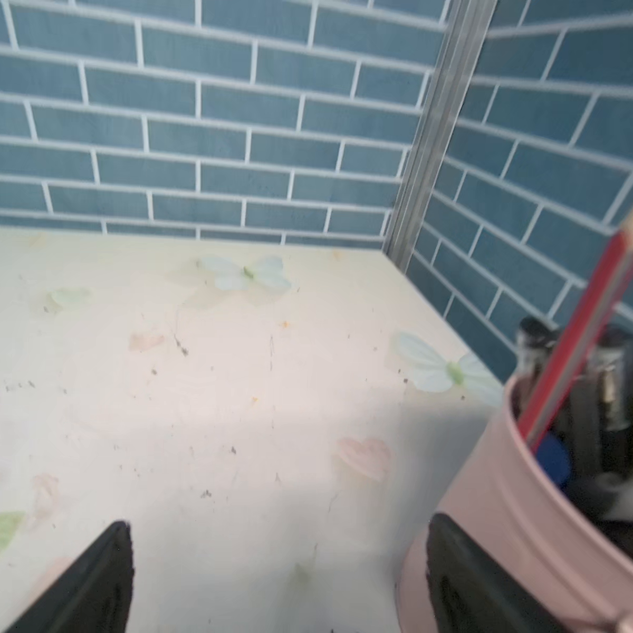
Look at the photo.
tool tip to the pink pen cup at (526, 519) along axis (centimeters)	0.8
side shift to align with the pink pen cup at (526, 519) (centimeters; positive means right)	+7.5
